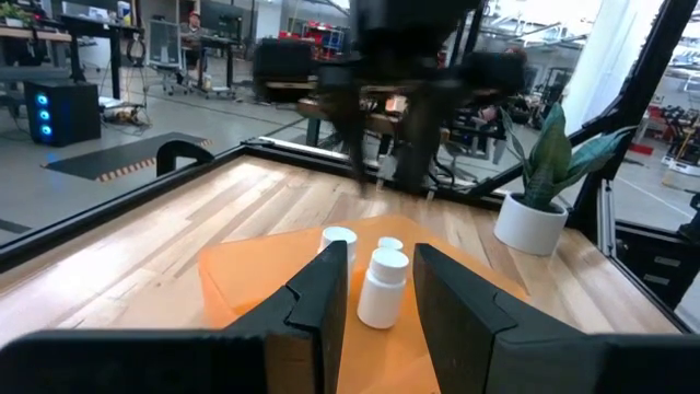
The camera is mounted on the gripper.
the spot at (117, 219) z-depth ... 0.46 meters
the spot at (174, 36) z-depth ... 4.62 meters
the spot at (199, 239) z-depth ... 0.46 meters
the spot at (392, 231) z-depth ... 0.46 meters
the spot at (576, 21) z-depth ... 3.73 meters
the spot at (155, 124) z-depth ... 3.79 meters
